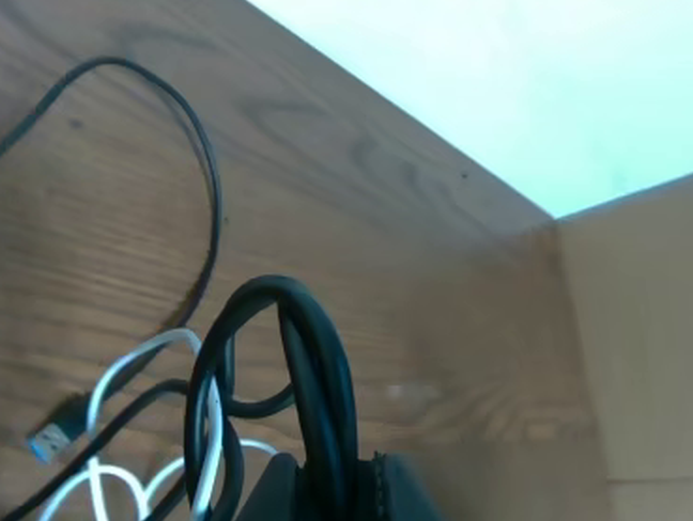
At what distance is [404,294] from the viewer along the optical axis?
56.7 cm

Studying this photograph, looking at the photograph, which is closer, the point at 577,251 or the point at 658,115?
the point at 658,115

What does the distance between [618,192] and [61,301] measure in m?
0.859

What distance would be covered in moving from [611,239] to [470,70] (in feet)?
1.531

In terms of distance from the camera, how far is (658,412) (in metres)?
0.860

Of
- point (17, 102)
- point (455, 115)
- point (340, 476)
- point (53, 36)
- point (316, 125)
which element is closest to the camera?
point (340, 476)

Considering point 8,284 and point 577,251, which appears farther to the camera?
point 577,251

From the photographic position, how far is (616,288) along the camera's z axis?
93.4 centimetres

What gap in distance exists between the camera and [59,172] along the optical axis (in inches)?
12.69

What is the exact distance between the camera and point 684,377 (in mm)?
850

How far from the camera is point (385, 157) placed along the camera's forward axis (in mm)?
616

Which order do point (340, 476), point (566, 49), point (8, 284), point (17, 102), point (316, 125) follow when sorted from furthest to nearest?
point (566, 49), point (316, 125), point (17, 102), point (8, 284), point (340, 476)

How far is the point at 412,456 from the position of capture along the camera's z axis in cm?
50.5

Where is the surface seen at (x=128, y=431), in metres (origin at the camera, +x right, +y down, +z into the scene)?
(-0.112, 0.088, 0.311)

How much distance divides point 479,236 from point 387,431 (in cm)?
33.6

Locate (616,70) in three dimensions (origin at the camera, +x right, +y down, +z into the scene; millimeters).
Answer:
(285, -200, 647)

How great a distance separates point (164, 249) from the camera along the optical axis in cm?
36.3

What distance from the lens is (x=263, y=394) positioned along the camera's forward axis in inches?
15.50

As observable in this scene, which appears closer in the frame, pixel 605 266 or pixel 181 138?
pixel 181 138

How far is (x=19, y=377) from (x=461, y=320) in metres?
0.456

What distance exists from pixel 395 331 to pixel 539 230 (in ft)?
1.611

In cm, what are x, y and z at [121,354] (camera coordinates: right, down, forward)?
(-11.9, 5.0, 32.0)

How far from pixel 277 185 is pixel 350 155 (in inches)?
4.73
